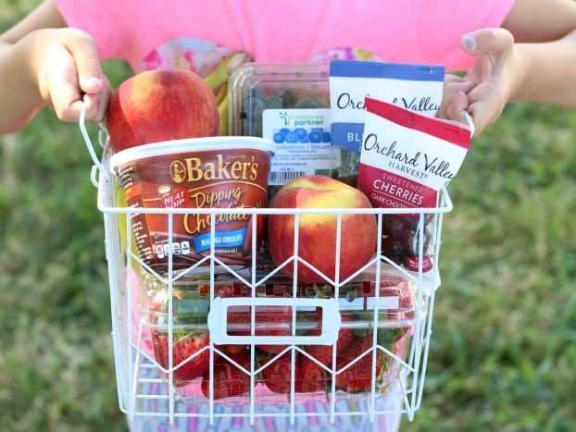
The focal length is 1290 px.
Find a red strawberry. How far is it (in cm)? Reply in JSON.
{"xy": [262, 321], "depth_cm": 81.1}
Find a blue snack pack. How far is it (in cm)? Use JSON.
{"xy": [381, 88], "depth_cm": 85.0}
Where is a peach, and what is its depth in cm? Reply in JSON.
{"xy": [161, 109], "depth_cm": 84.8}
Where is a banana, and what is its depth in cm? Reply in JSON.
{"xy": [222, 86], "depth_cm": 96.1}
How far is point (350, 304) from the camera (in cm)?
81.2
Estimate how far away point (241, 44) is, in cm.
101.5
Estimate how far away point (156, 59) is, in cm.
100.9
